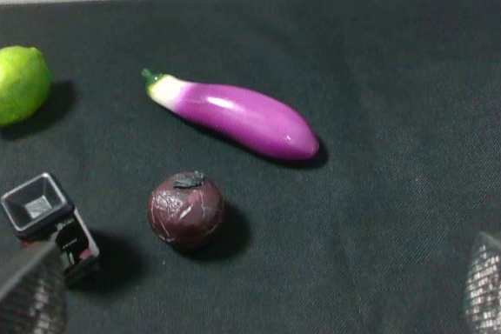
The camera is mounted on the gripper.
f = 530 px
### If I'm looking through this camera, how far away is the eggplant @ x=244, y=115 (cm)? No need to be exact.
46 centimeters

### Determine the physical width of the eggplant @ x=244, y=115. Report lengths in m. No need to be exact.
0.05 meters

